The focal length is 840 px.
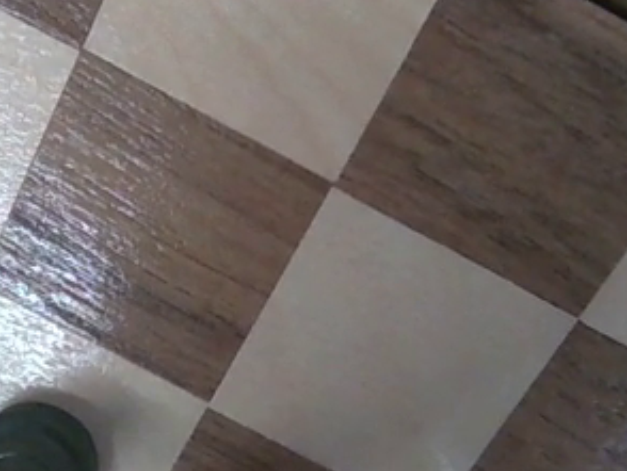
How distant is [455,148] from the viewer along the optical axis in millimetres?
91

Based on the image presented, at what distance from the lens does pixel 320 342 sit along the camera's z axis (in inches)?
3.78

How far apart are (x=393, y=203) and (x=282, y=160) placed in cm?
1.3

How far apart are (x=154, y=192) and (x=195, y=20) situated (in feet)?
0.062

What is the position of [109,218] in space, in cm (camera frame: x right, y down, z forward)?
(-2.3, -0.2, 9.3)

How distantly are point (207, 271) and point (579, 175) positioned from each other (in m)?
0.041

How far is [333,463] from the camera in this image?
0.326ft

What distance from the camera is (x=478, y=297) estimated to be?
0.310ft

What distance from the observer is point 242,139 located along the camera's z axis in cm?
9.1

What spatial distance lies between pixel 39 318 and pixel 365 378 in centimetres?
3.9

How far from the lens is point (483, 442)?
3.88 inches

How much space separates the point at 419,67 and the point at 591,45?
1.7 centimetres

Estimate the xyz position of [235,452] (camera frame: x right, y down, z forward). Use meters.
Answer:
(-0.009, 0.026, 0.099)

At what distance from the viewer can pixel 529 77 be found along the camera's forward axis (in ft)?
0.293

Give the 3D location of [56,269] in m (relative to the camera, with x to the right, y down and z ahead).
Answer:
(-0.030, 0.004, 0.094)

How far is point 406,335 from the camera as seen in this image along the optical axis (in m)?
0.096

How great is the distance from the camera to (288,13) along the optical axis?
88mm
